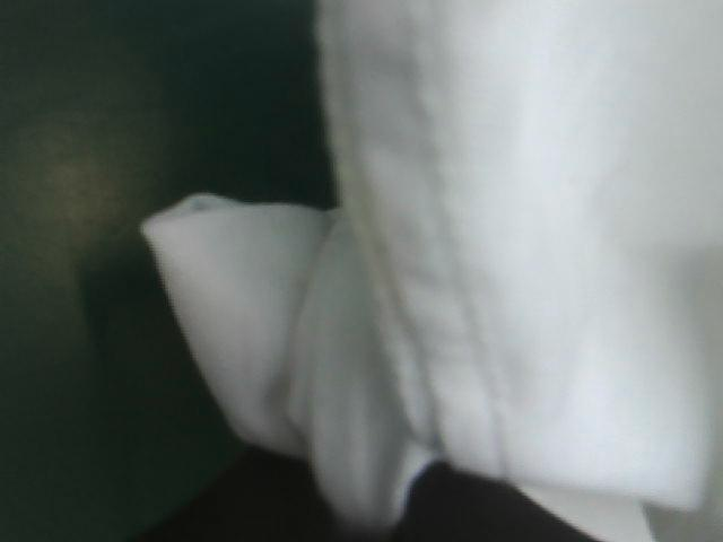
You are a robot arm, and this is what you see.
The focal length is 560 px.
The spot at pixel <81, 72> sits 9 centimeters from the camera.
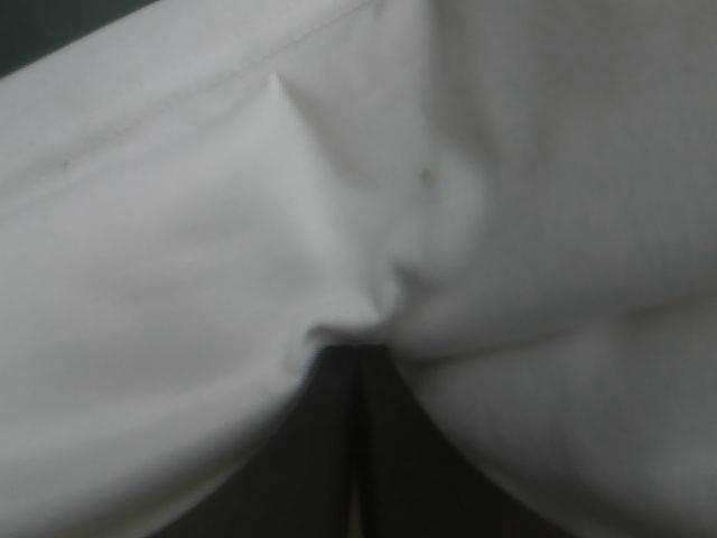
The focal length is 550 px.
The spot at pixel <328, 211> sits 12 centimeters from the camera.
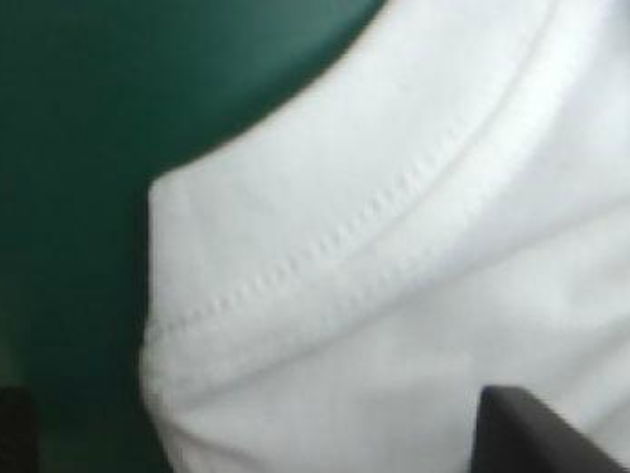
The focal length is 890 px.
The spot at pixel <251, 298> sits 12 centimeters from the camera.
